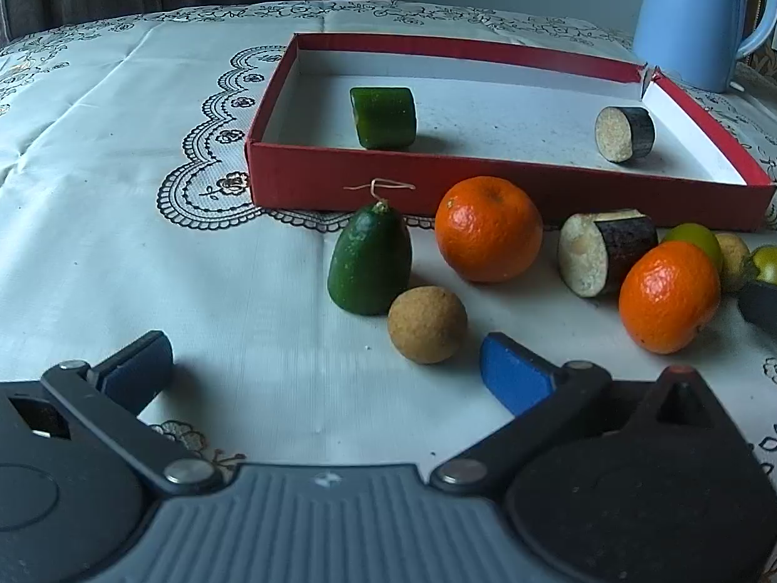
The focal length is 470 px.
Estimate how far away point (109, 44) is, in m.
0.467
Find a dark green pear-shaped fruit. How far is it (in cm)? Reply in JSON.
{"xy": [370, 260], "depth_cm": 15.9}
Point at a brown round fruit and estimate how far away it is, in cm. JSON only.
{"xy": [426, 325], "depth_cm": 14.3}
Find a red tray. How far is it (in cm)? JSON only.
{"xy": [496, 180], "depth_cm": 18.2}
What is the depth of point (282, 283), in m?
0.183
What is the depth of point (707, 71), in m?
0.420
